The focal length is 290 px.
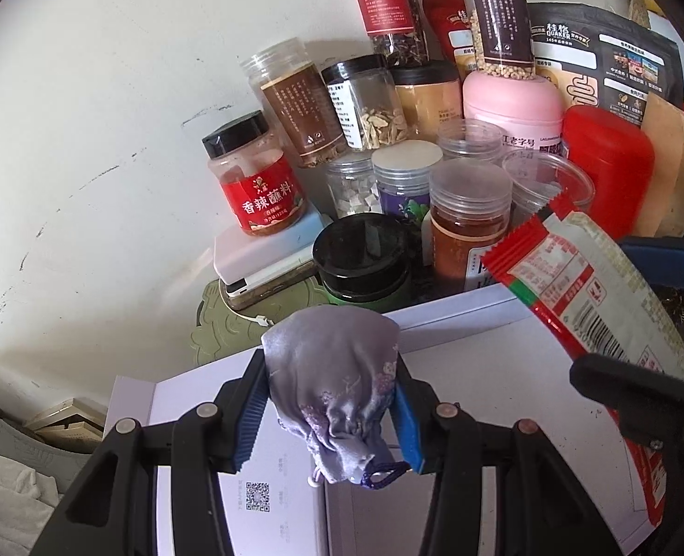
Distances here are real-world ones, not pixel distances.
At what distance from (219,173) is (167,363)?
1.140ft

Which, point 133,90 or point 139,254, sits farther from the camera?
point 139,254

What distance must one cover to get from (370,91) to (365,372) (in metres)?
0.212

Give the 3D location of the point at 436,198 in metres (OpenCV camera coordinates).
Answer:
(0.061, -0.051, 0.172)

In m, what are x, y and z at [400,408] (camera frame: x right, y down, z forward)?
(0.020, 0.044, 0.089)

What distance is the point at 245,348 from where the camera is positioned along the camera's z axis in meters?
0.262

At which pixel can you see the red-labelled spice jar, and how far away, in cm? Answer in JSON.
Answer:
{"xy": [254, 177], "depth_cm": 22.0}

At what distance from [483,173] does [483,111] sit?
0.088 meters

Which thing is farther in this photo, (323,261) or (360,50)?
(360,50)

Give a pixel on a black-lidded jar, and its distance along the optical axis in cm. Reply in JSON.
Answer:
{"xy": [361, 256], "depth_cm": 20.1}

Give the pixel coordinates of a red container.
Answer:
[605, 163]

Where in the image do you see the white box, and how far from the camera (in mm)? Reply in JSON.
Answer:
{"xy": [470, 363], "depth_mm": 200}

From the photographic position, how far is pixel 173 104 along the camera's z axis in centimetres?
19.9

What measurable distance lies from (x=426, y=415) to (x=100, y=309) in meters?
0.418

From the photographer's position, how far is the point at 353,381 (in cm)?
9.5

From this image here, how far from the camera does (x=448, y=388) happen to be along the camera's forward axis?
7.61 inches

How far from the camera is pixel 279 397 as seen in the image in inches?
3.74

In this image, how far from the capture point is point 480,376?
192mm

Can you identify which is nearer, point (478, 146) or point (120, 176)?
point (478, 146)

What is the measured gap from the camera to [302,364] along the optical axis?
0.326ft

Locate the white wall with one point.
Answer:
(99, 117)

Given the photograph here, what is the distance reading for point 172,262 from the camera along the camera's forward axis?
0.986 feet

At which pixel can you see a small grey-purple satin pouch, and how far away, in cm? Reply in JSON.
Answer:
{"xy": [336, 391], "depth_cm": 9.2}
